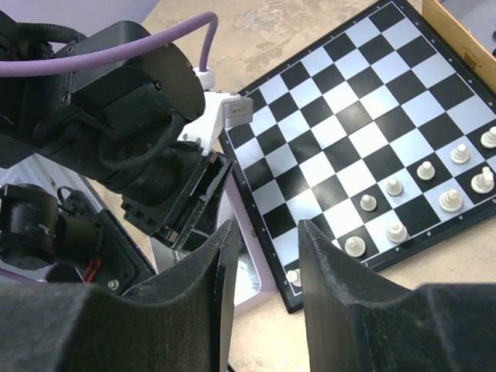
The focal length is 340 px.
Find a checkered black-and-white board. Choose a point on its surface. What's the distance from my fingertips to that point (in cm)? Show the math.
Where the fingertips would meet: at (267, 225), depth: about 15.0 cm
Checkered black-and-white board: at (373, 102), depth: about 37.0 cm
Forward = object depth - fingertip depth = 37.0 - 15.0 = 22.0 cm
Right of the fingertips: about 11.4 cm
Down from the fingertips: about -11.3 cm
Straight-line distance = sqrt(forward^2 + right^2 + down^2) = sqrt(22.0^2 + 11.4^2 + (-11.3)^2) = 27.2 cm
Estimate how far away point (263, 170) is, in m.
0.399
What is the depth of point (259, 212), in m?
0.386
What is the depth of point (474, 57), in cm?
32.7
